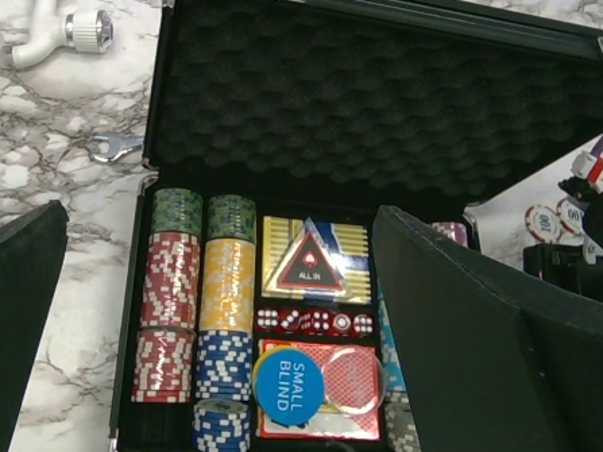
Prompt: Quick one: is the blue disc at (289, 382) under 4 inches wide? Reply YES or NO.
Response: YES

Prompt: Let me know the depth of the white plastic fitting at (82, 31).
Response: 18.3 inches

